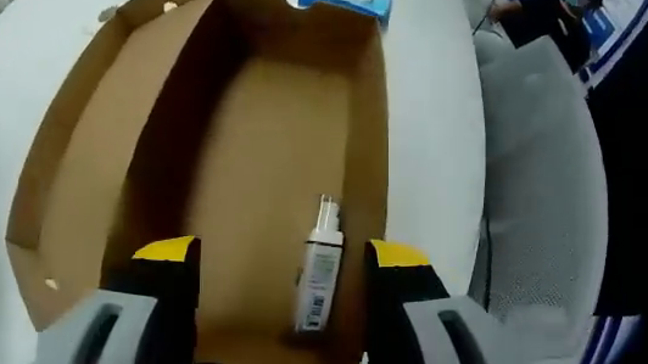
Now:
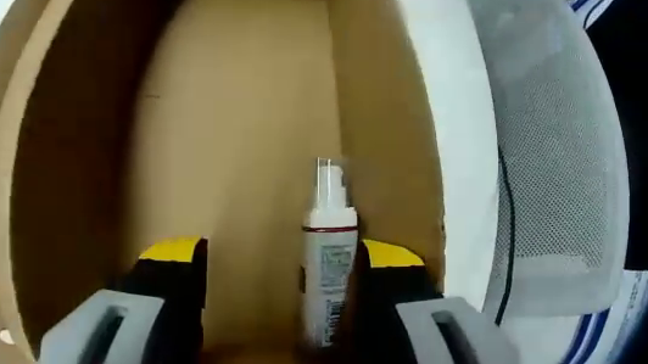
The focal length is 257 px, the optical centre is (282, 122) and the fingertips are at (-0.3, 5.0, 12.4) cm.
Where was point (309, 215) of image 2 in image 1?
[311, 232]
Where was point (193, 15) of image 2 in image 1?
[249, 78]
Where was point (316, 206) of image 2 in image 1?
[316, 227]
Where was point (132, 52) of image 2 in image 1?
[203, 103]
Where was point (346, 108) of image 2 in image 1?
[349, 164]
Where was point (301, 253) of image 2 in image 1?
[301, 258]
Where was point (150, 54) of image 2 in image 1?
[215, 105]
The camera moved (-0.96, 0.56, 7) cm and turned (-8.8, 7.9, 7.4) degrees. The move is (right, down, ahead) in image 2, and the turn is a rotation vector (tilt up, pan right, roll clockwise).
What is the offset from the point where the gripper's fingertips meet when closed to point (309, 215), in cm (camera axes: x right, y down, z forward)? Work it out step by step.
In image 1: (311, 232)
Lens distortion: too large to triangulate
Depth ≈ 12.8 cm
Right of the camera ≈ 1.4 cm
Down from the camera ≈ 4.9 cm
From the fingertips = (right, down, depth) - fingertips = (1.4, 4.9, 12.8) - (-0.3, 5.0, 12.4) = (1.7, -0.1, 0.4) cm
Between the fingers? yes
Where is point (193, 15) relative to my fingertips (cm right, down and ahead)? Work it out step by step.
In image 1: (249, 78)
Lens distortion: too large to triangulate
Depth ≈ 18.4 cm
Right of the camera ≈ -7.2 cm
Down from the camera ≈ -8.7 cm
From the fingertips = (right, down, depth) - fingertips = (-7.2, -8.7, 18.4) - (-0.3, 5.0, 12.4) = (-6.9, -13.7, 6.0) cm
Between the fingers? no
